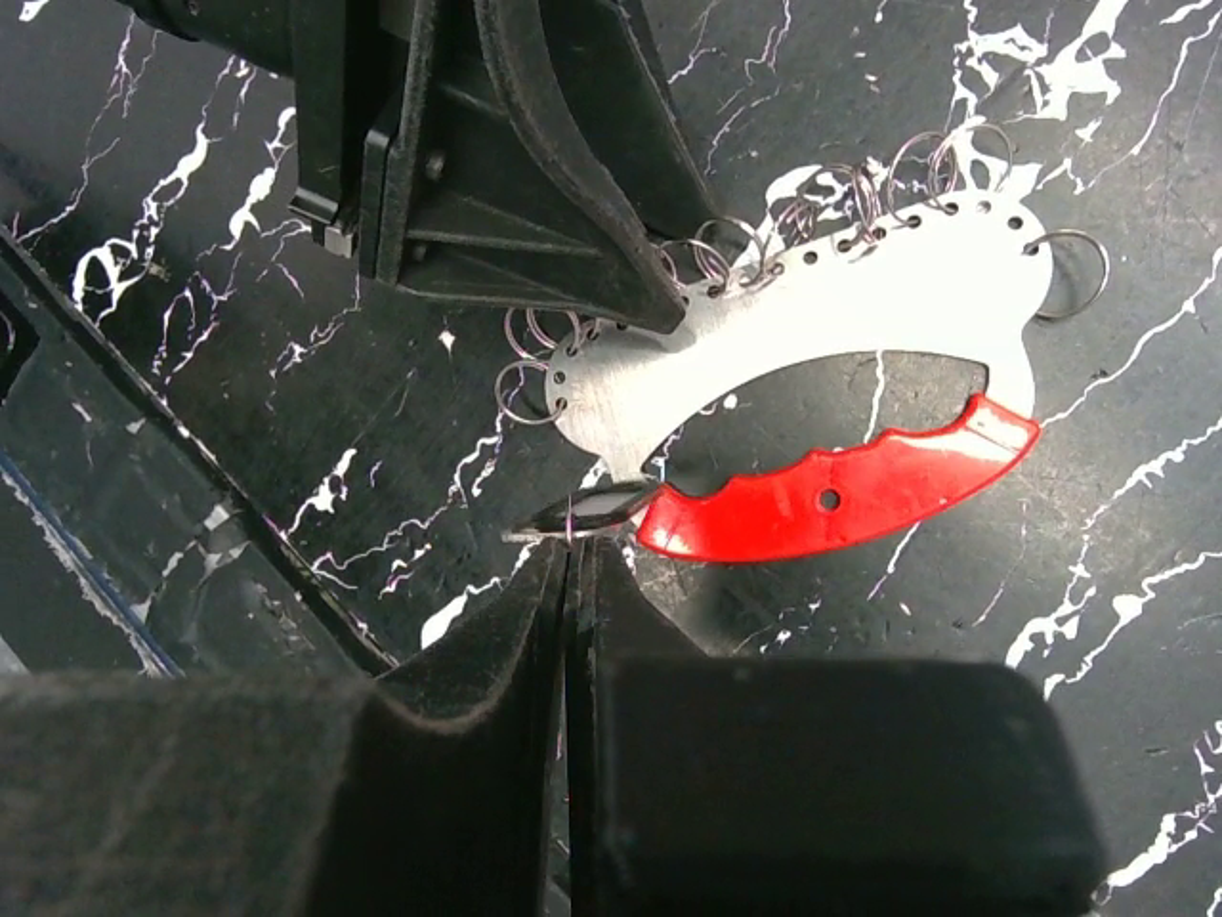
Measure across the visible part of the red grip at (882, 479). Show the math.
Actual size ≈ 11.4 cm
Endpoints: (651, 548), (1037, 433)
Size in the image = √((1037 − 651)² + (548 − 433)²) = 403 px
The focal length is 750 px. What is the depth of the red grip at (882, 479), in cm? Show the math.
Distance = focal length × actual size ÷ size in the image = 750 × 11.4 ÷ 403 = 21.2 cm
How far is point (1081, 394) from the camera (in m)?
0.205
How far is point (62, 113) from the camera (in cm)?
29.9
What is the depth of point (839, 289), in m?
0.220
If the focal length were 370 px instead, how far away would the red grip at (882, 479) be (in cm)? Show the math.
Distance = focal length × actual size ÷ size in the image = 370 × 11.4 ÷ 403 = 10.5 cm
